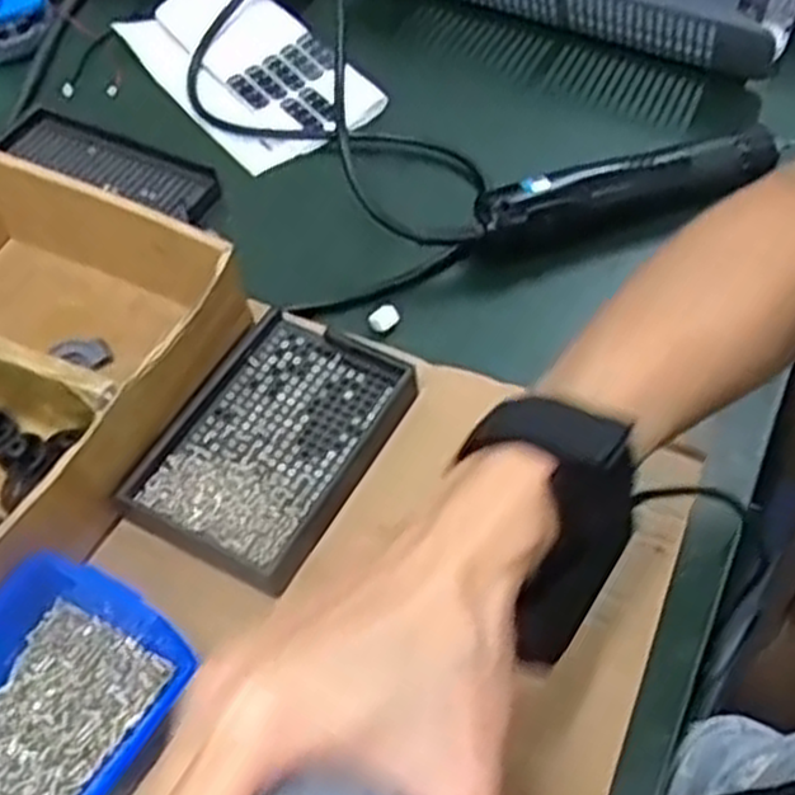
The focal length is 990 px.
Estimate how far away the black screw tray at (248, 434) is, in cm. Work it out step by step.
Edges: (344, 335), (191, 554)
Real size ≈ 13.4 cm
Size in the image = √((344 - 191)² + (554 - 335)²) = 267 px
Depth = focal length × real size / size in the image = 990 × 13.4 / 267 = 49.7 cm
